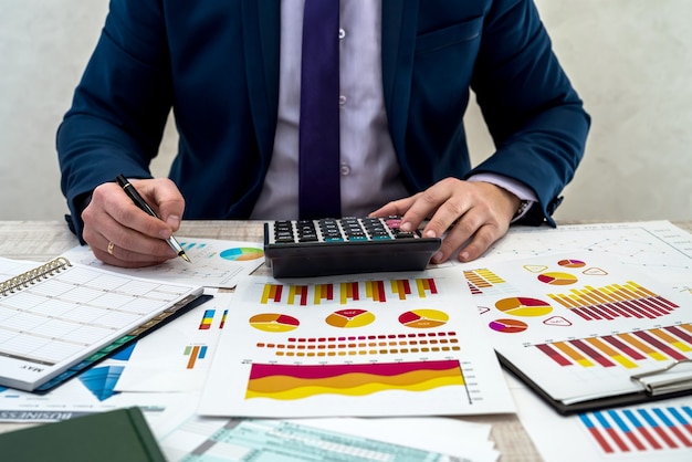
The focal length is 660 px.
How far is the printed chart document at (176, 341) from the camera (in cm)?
49.6
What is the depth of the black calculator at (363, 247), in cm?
63.0
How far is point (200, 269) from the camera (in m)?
0.69
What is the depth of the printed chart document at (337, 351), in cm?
48.4
